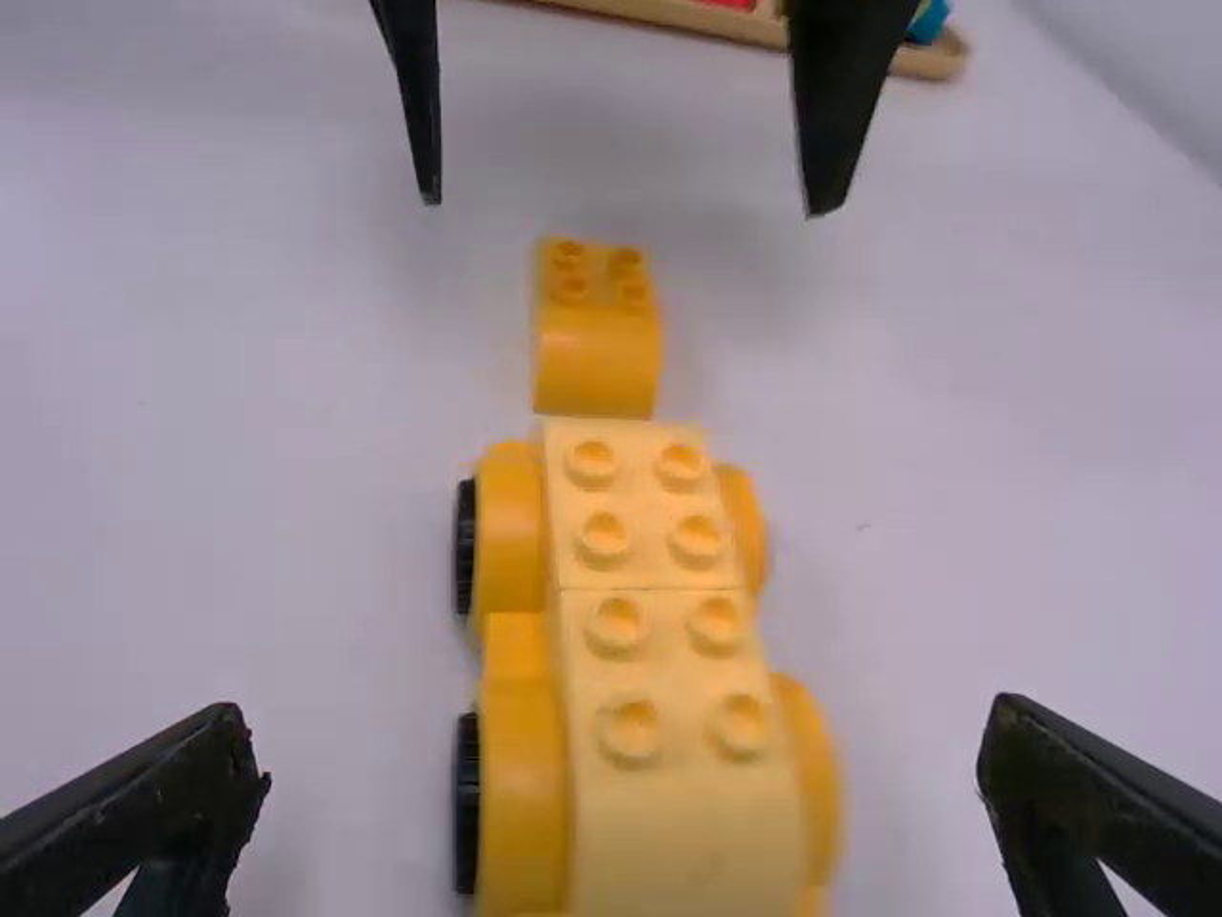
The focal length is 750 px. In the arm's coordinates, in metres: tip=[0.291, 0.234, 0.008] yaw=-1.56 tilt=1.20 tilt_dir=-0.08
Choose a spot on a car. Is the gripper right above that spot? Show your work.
Car: at (659, 747)
Spot straight below the gripper: (605, 763)
Gap right in the picture ≈ 0.007 m
Gap up in the picture ≈ 0.003 m
Picture right, in the arm's axes = (cos(yaw), sin(yaw)) = (cos(-1.56), sin(-1.56)) = (0.011, -1.000)
Picture up, in the arm's axes = (-sin(yaw), cos(yaw)) = (1.000, 0.011)
Move = gap right · picture right + gap up · picture up = 0.007 · (0.011, -1.000) + 0.003 · (1.000, 0.011) = (0.003, -0.007) m
Target = tip + move = (0.291, 0.234) + (0.003, -0.007) = (0.294, 0.227) m
Distance to move = √(0.003² + (-0.007)²) = 0.008 m
Lined up (within 0.02 m)? 0.008 < 0.02, so yes
